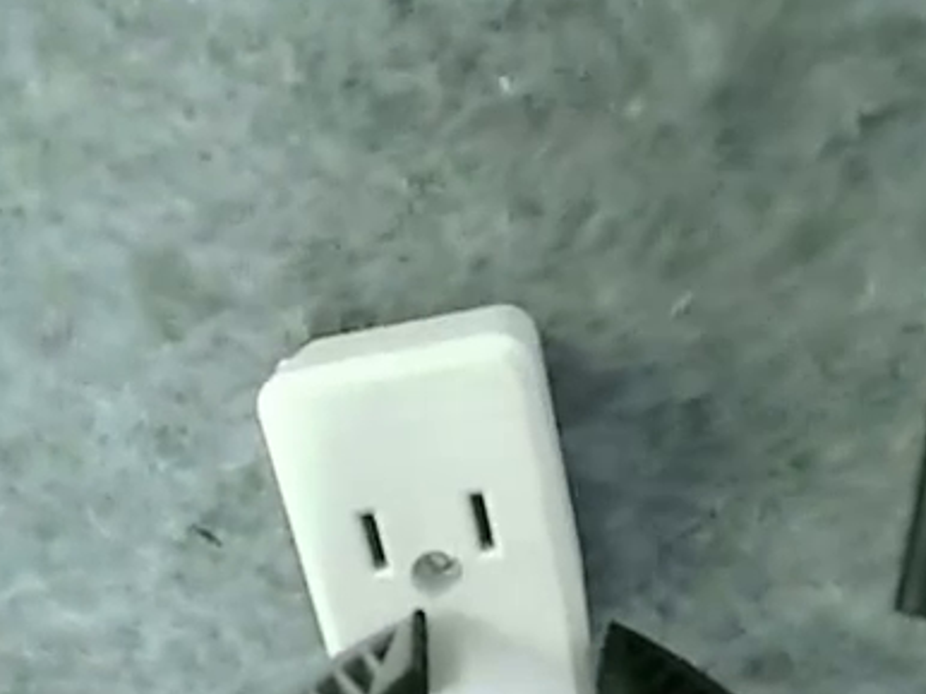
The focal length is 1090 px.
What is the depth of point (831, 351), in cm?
11.5
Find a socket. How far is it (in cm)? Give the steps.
Position in the image: (423, 519)
Edges: (302, 567), (571, 515)
Span in the image = √((571 − 302)² + (567 − 515)²) = 274 px
Physical span ≈ 2.8 cm
Distance from the camera = focal length × physical span / span in the image = 1090 × 2.8 / 274 = 11.1 cm
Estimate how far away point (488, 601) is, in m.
0.112
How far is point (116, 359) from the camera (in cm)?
11.5
